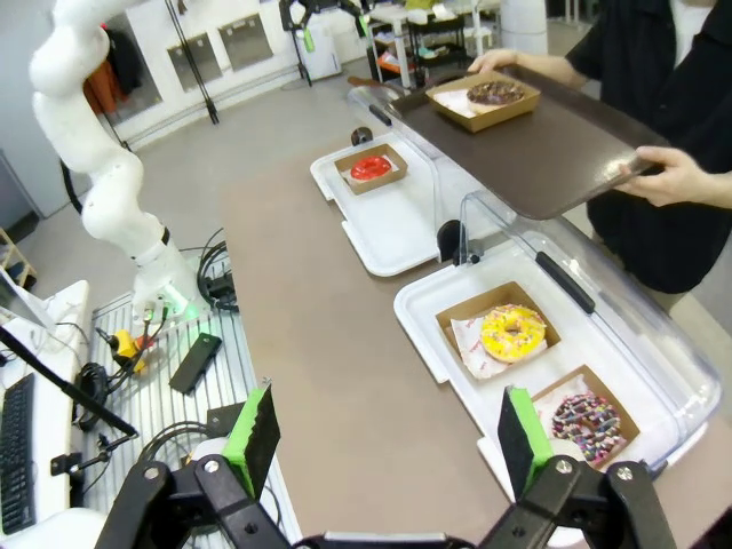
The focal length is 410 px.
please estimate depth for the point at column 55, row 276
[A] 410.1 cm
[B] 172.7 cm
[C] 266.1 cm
[C]
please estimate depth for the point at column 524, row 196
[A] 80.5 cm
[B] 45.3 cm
[B]
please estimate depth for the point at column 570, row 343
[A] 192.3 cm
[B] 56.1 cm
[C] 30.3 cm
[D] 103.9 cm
[B]
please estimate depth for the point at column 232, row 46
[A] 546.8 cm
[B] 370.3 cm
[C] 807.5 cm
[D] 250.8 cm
[B]
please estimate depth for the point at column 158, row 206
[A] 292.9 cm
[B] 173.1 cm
[A]
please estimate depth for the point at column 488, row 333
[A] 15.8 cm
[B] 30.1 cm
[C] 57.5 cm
[C]
